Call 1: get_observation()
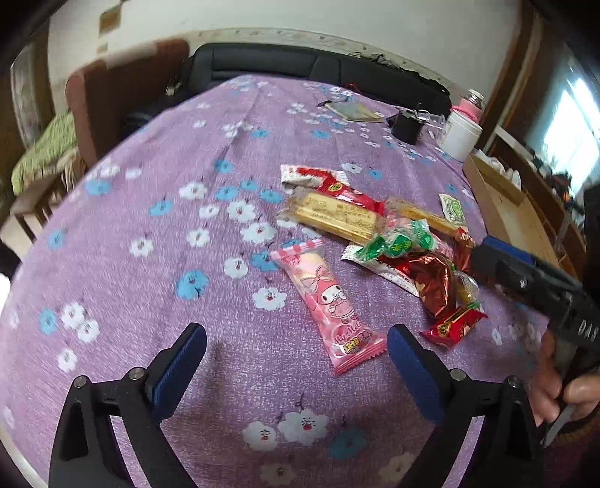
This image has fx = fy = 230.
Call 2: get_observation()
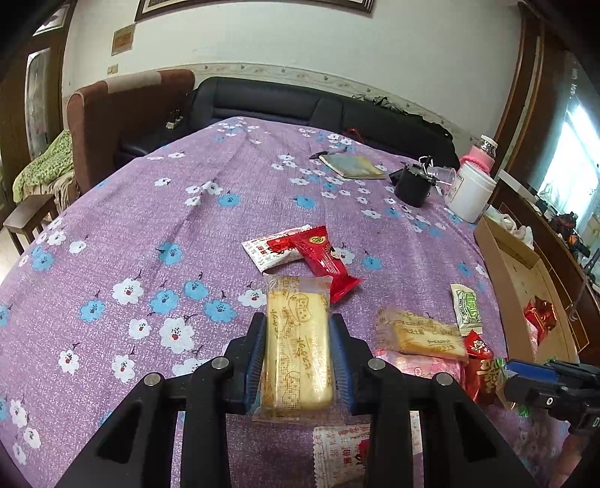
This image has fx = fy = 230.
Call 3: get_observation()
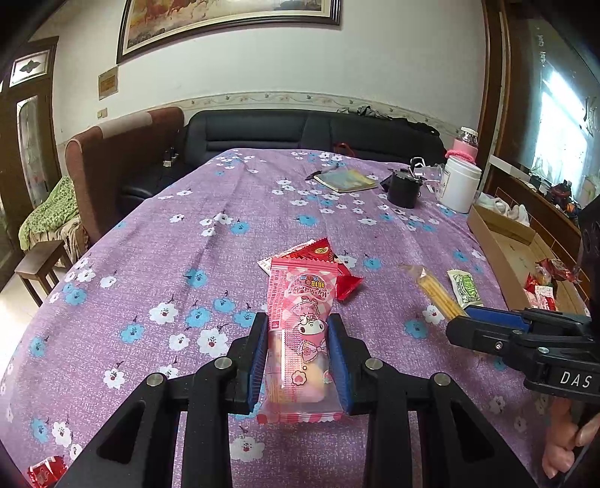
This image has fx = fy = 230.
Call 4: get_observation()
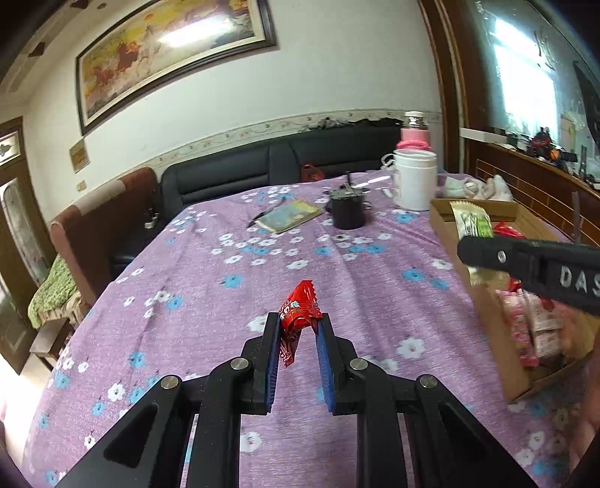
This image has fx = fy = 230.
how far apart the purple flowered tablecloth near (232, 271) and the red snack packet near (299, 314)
Approximately 222 millimetres
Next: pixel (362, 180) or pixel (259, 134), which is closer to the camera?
Pixel (362, 180)
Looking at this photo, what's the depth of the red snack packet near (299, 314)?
Approximately 111 millimetres
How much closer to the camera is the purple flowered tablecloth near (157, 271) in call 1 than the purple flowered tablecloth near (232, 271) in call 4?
169 millimetres
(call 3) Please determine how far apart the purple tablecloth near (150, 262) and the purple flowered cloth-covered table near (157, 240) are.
Approximately 42 millimetres
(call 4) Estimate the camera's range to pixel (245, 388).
Approximately 70 millimetres
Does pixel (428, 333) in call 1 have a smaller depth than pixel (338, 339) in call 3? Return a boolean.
False
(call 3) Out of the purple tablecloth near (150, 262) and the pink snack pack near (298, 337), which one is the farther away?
The purple tablecloth
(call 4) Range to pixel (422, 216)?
Approximately 355 millimetres
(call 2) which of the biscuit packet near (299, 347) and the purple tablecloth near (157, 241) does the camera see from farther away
The purple tablecloth
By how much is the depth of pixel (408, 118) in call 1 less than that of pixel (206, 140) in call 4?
1102 millimetres
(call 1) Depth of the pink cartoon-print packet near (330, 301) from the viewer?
Approximately 148 millimetres
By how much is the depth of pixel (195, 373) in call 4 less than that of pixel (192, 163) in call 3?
1136 millimetres
